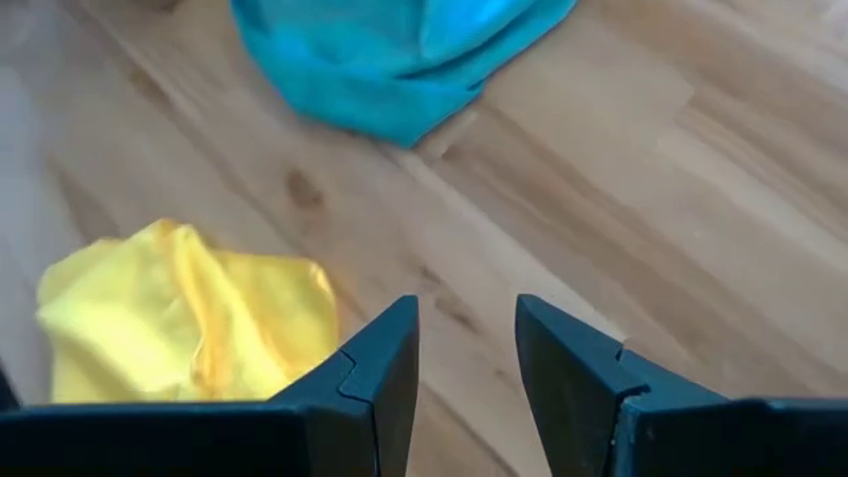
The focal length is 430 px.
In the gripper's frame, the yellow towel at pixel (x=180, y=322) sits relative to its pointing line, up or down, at 0.078 m down.
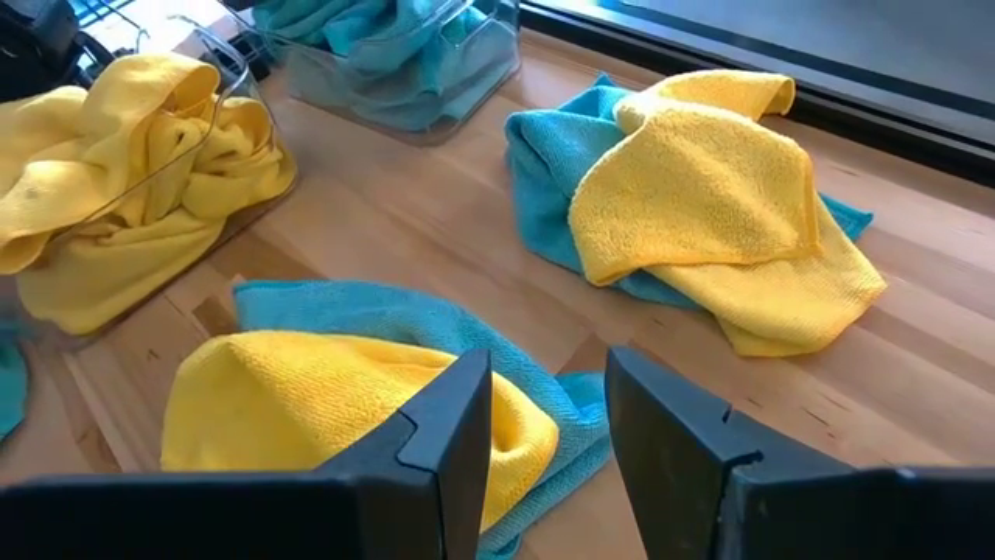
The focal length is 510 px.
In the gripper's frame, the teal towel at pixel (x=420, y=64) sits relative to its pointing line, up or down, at 0.077 m up.
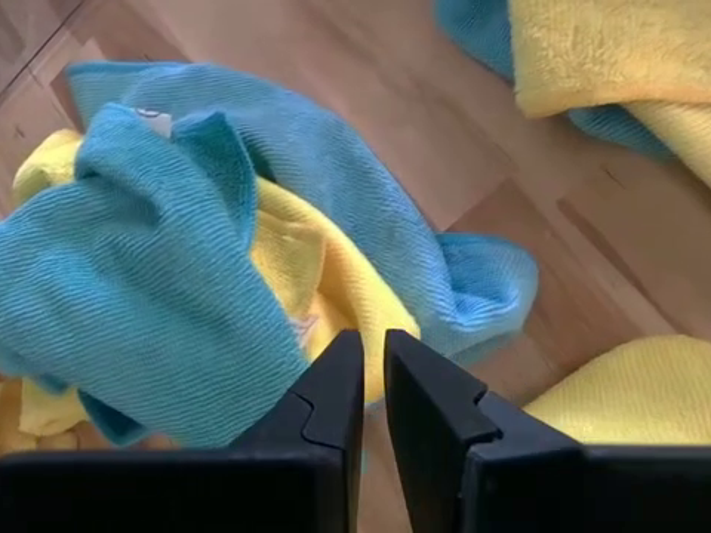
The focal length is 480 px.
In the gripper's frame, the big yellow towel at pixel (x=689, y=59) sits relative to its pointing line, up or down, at 0.064 m up.
